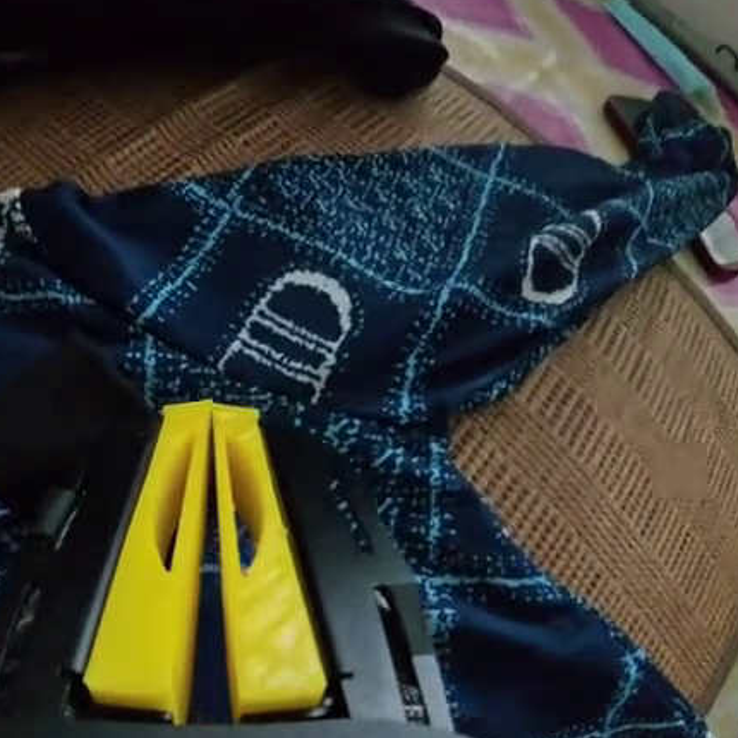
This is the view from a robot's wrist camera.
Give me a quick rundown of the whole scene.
A dark blue garment with light blue lines and white motifs is spread over a brown woven mat, with the gripper's yellow fingers right above it. There's a black item at the top left, and a pink and cream patterned surface shows at the top right.
Estimate, in the real 3D scene, the distance from the blue plaid long sleeve located at column 350, row 320 to the spot at pixel column 169, row 242. Roughly is fine.
approximately 4 in
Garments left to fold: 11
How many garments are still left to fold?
11 garments
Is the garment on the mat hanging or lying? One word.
Lying
depth from camera for the blue plaid long sleeve located at column 350, row 320
Roughly is fine.
approximately 10 in
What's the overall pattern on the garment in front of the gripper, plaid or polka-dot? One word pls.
Plaid
